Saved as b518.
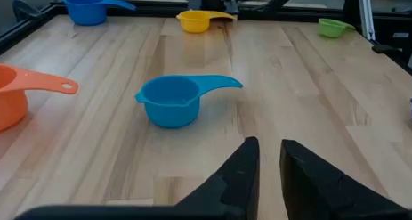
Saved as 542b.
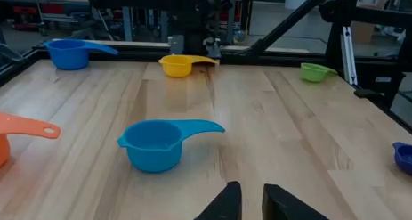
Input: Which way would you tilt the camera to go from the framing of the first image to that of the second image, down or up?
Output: up
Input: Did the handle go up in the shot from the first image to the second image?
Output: no
